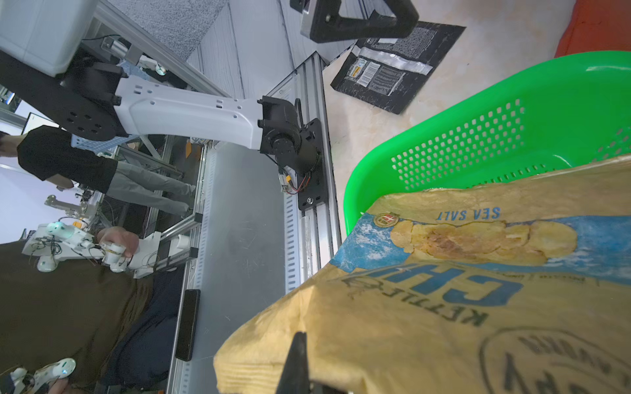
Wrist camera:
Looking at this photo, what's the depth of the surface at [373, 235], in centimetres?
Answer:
25 centimetres.
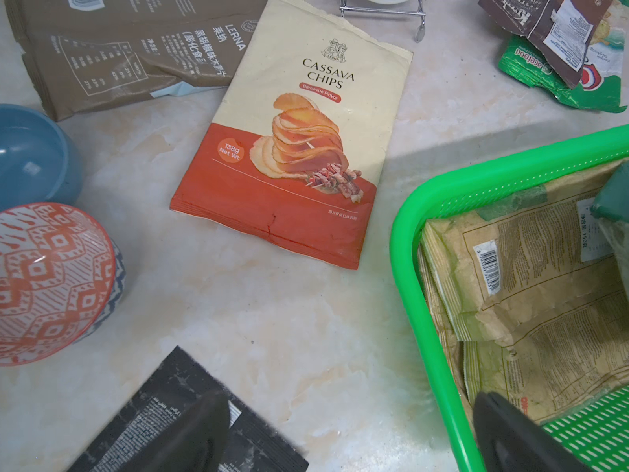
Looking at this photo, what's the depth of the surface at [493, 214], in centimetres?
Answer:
23 centimetres.
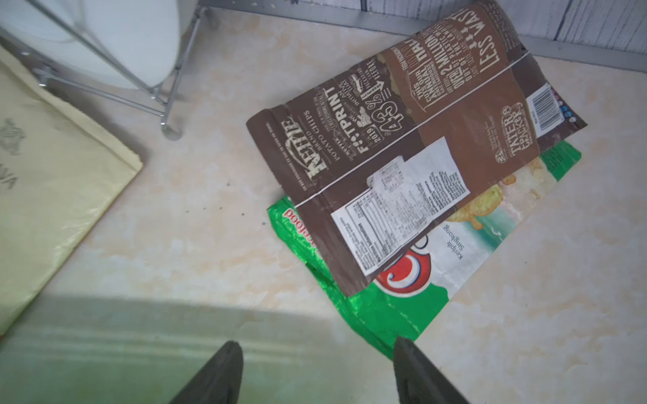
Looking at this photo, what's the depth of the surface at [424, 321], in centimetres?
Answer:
22 centimetres.
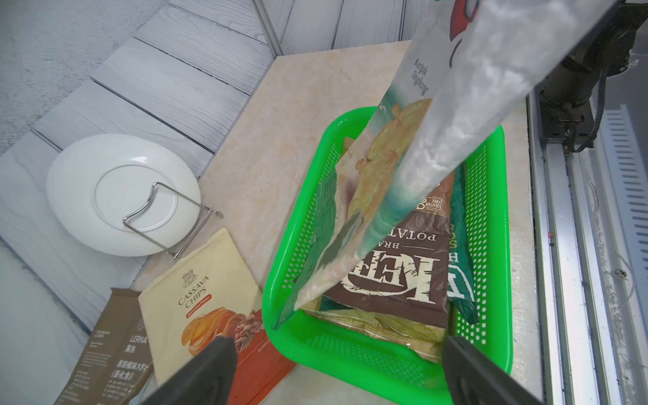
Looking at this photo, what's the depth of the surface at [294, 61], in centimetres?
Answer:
70 centimetres.
